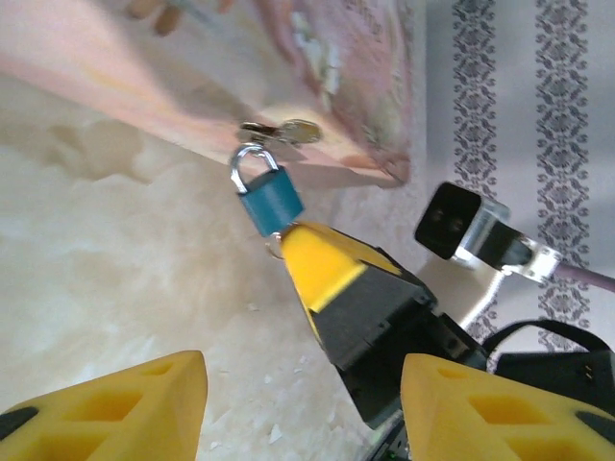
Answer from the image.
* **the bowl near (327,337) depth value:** Bowl not found
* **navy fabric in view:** False
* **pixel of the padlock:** (271,201)
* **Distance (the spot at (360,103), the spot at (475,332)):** 62.6 centimeters
